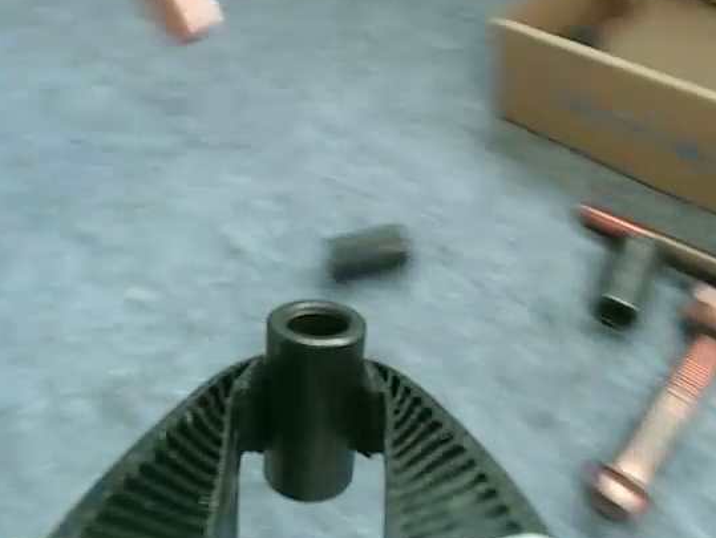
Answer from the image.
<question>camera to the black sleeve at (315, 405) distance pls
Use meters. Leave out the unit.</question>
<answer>0.108</answer>
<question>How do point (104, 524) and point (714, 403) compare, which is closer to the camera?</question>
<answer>point (104, 524)</answer>
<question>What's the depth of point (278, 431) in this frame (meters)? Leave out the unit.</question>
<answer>0.112</answer>
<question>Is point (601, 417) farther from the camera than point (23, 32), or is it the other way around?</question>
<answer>point (23, 32)</answer>
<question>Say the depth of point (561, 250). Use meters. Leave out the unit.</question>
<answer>0.248</answer>
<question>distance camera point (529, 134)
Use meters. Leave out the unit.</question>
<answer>0.287</answer>
